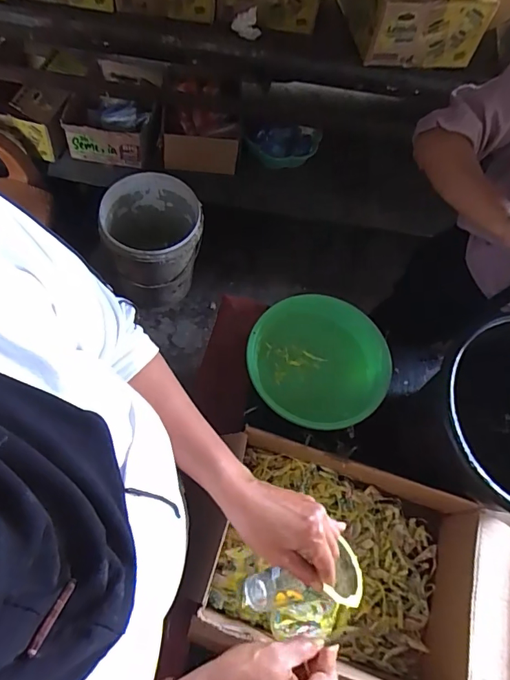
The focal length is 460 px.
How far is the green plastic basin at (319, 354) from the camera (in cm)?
78.9
